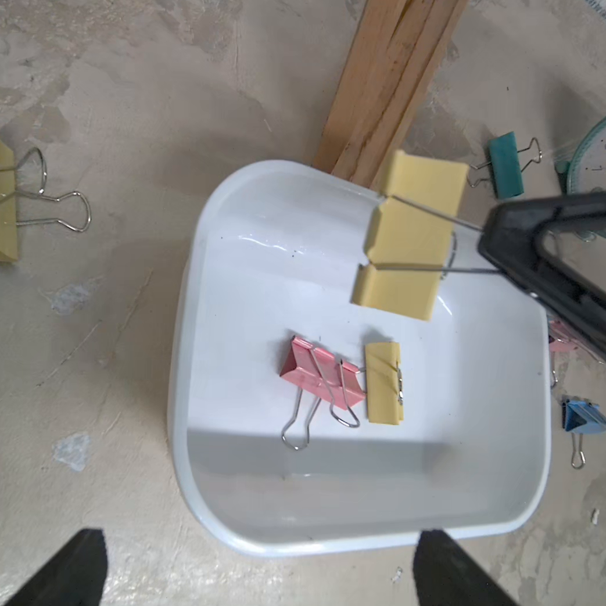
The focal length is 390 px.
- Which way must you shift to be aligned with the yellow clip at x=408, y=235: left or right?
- Going by the photo, right.
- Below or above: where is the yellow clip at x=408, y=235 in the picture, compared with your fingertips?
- In the picture, the yellow clip at x=408, y=235 is above the fingertips.
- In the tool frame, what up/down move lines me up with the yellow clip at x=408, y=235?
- The gripper should go 2.1 inches up.
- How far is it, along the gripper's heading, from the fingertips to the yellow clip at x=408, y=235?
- Around 2.8 inches forward.
